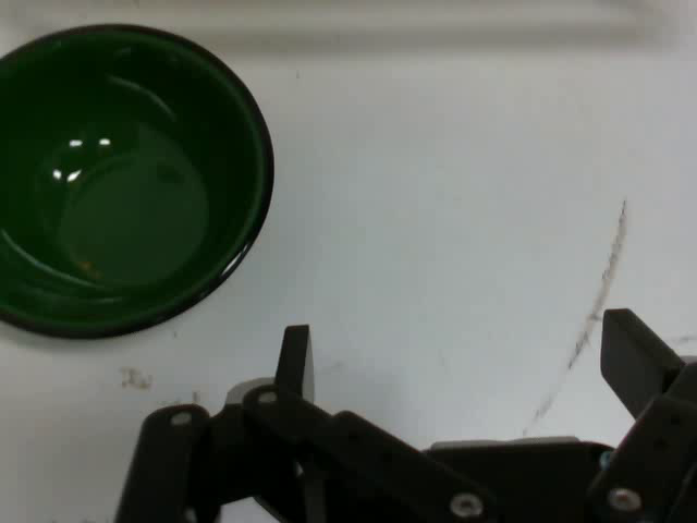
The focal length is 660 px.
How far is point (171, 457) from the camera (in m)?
0.117
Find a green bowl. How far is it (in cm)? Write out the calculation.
Pixel: (120, 180)
Edges: (137, 26), (137, 330)
Size in pixels = 330 - 26 = 304 px
True size: about 14.1 cm
Depth = focal length * true size / size in pixels = 660 * 14.1 / 304 = 30.6 cm
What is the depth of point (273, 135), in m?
0.359
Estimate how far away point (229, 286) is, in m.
0.331
